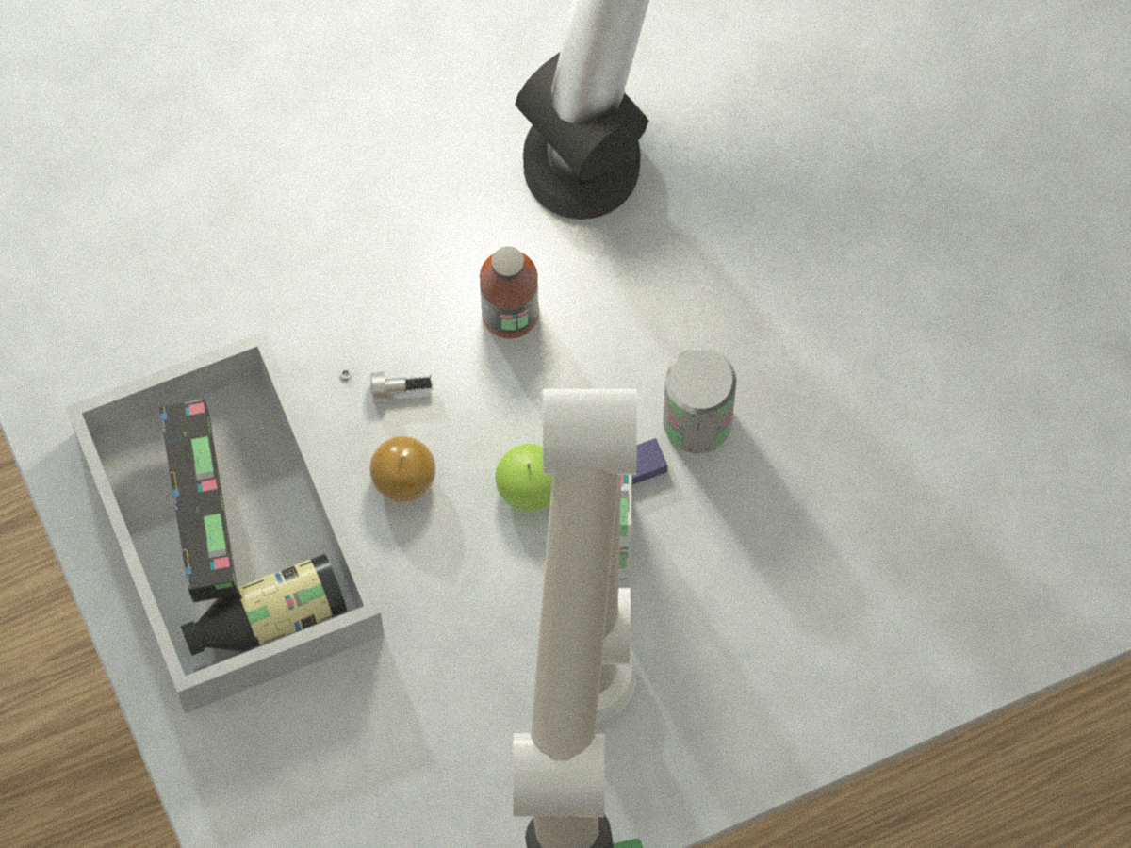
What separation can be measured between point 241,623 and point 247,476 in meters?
0.171

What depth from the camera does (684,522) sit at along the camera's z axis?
387.0cm

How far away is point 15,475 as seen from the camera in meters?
4.741

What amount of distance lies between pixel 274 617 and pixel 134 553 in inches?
5.63

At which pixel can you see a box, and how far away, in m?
[198,500], 3.788 m

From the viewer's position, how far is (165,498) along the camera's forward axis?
12.716 ft

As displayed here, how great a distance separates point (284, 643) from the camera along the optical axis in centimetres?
375.4

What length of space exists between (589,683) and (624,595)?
345 millimetres

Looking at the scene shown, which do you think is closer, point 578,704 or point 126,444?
point 578,704

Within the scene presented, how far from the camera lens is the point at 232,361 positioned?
3.860 meters

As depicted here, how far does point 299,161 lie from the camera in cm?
399.3

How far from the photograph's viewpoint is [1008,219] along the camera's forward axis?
156.33 inches

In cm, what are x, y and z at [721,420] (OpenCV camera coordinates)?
(14.6, -0.3, 381.8)

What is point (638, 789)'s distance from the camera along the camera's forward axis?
12.416 feet

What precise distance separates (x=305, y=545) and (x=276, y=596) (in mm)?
93

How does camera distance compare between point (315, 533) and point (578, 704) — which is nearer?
point (578, 704)

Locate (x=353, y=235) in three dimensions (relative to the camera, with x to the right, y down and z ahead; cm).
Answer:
(-20.6, -18.4, 396.7)
